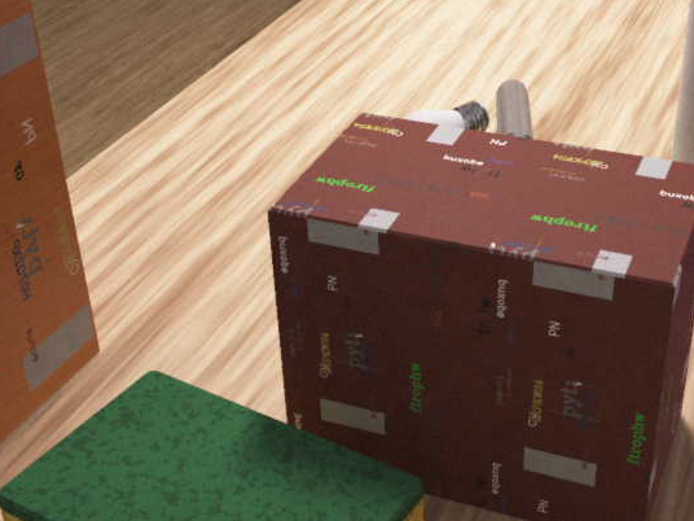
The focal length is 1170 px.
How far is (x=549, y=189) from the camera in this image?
347 mm

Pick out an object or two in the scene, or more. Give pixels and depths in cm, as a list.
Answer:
- box [493,315]: 33.1 cm

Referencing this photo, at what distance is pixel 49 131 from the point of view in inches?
15.78

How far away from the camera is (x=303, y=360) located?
371mm

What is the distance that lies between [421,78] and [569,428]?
35.2 centimetres

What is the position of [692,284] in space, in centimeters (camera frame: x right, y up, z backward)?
(10.4, -0.7, -35.0)

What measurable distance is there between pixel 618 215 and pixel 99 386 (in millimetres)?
207

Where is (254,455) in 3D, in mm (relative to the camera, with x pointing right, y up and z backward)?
(-27, -56, -341)

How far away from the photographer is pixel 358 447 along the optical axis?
38.1cm

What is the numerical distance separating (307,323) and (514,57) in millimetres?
362

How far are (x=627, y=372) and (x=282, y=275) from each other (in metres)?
0.106

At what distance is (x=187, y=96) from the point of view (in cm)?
65.0

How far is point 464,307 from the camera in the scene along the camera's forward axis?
33.4 centimetres

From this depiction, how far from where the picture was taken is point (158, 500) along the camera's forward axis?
1.073ft

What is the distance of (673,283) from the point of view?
0.995 ft
